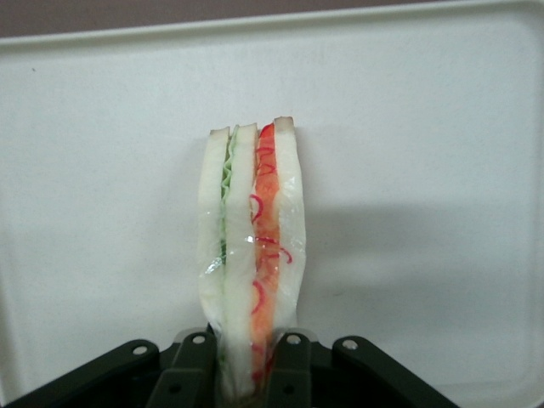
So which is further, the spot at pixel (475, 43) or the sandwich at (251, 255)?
the spot at pixel (475, 43)
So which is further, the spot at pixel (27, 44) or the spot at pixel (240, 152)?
the spot at pixel (27, 44)
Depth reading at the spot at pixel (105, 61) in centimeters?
approximately 19.8 centimeters
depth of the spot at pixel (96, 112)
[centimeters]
approximately 20.2 centimeters
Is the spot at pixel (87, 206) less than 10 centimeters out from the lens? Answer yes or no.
no
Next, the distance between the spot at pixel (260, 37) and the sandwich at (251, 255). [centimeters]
approximately 13.7 centimeters
